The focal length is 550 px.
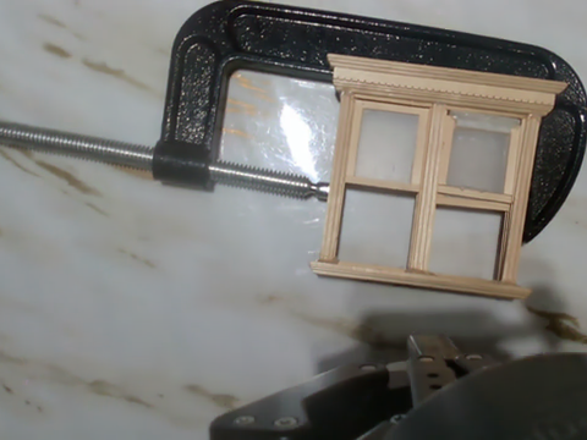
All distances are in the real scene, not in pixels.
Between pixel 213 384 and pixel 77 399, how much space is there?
9.8 centimetres

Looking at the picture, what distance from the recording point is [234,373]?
0.409 m

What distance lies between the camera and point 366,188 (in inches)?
15.47

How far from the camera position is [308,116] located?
1.324 ft

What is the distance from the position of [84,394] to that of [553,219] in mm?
364

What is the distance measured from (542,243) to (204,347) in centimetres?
25.8

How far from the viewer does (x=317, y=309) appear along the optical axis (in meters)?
0.405

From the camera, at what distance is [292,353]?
40.6 cm

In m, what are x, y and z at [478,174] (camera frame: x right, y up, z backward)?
(0.128, 0.032, -0.374)

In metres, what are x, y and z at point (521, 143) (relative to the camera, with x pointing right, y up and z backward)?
(0.156, 0.052, -0.368)

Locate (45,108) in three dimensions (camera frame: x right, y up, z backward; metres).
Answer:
(-0.178, 0.081, -0.416)

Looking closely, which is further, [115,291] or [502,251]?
[115,291]

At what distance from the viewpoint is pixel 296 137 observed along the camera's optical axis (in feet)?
1.327

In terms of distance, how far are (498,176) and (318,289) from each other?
15.0cm

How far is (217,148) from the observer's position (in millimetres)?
404

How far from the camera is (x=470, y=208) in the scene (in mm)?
392

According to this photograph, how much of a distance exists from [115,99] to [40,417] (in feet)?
0.777

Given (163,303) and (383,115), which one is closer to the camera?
(383,115)

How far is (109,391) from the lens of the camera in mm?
415

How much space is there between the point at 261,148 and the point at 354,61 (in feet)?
0.301

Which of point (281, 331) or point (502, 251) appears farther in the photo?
point (281, 331)
